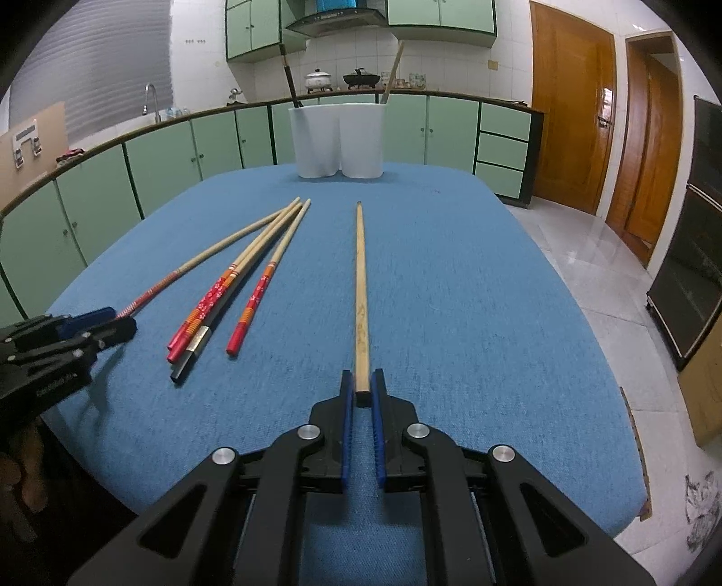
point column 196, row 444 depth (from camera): 10.1 centimeters
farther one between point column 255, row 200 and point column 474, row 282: Point column 255, row 200
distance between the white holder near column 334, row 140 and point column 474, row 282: 32.6 centimeters
